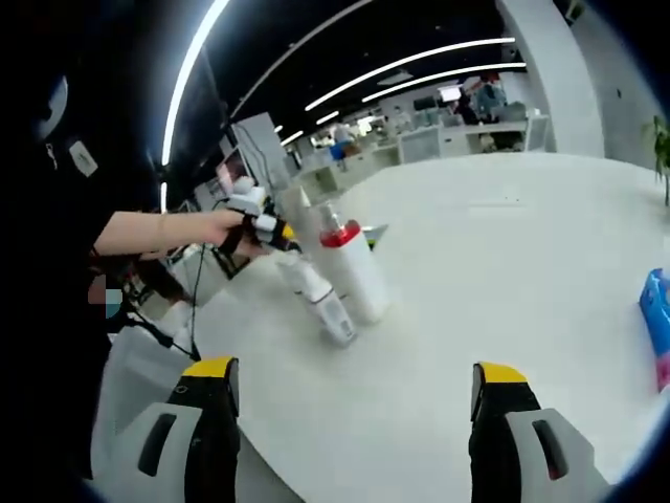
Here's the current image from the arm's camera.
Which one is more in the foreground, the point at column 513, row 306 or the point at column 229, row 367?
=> the point at column 229, row 367
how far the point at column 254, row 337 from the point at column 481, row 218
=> Straight line: 473 millimeters.
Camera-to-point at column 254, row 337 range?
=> The point at column 254, row 337 sits about 334 millimeters away.
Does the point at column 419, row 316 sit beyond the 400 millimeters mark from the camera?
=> nope
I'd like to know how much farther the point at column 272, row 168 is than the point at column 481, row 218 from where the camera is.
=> I'd say 3747 millimeters.
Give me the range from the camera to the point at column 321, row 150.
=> I'd estimate 3091 millimeters.
